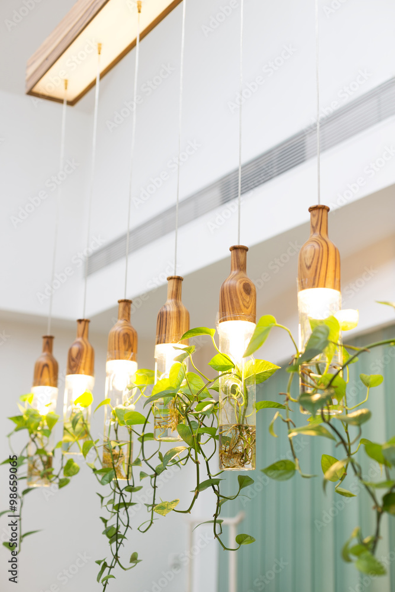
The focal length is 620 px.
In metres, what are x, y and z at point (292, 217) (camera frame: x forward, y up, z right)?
(3.01, 0.38, 0.46)

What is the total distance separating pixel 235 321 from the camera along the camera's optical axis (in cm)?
133

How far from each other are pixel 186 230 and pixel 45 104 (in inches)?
76.4

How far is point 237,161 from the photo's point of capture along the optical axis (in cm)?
358

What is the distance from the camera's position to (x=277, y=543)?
12.5ft

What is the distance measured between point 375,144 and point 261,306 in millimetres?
1743

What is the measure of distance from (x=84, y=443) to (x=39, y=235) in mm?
3133

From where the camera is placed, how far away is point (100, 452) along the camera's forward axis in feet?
15.9

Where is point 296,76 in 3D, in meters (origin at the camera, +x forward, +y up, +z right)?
(3.31, 1.16, 0.52)

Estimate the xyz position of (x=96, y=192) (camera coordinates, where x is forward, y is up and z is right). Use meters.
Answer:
(4.93, 0.82, -0.80)

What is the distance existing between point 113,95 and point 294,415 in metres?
2.82

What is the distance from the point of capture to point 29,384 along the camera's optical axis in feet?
15.4

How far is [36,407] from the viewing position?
8.07 ft

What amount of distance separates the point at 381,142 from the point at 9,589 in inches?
153

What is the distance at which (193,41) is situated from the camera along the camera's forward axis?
4.23 metres

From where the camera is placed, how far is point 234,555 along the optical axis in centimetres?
419

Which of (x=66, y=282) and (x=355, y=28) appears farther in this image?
(x=66, y=282)

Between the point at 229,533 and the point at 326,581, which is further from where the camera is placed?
the point at 229,533

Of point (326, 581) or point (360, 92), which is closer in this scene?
point (360, 92)

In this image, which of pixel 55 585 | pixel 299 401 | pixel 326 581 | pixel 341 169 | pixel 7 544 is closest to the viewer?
pixel 299 401

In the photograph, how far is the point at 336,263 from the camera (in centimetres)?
119

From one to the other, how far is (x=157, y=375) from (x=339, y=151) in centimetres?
169

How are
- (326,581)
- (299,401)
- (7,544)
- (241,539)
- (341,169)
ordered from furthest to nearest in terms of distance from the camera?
(326,581) > (341,169) > (7,544) > (241,539) > (299,401)
